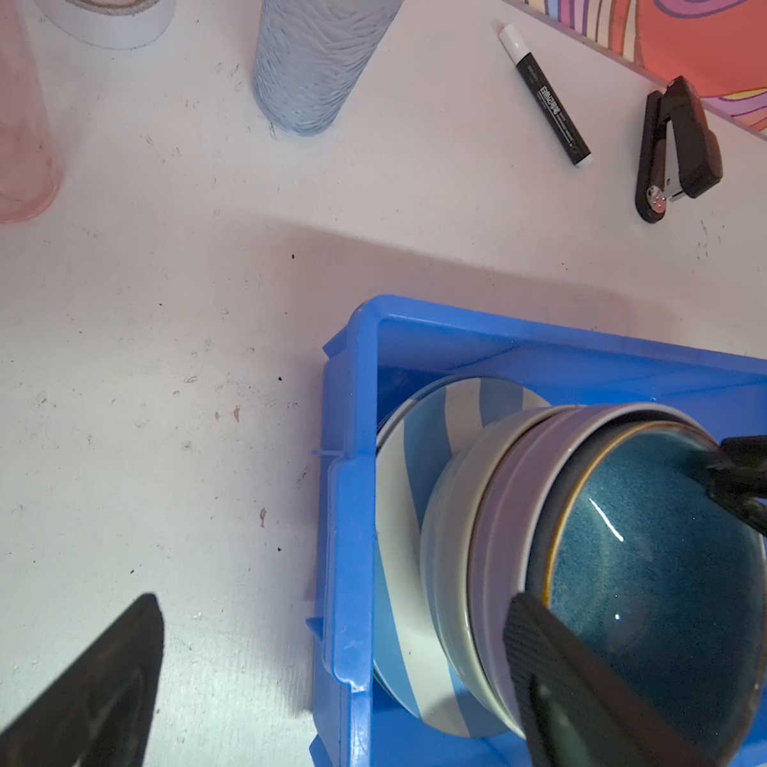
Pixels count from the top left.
Question: Along the gripper's pointing direction, how far is the fingertip plane from the bluish tumbler @ (317, 41), in meters? Just the number.
Answer: 0.234

Question: Which horizontal and vertical shift centers the end effector on the bluish tumbler @ (317, 41), in meters?
Answer: left 0.007, up 0.137

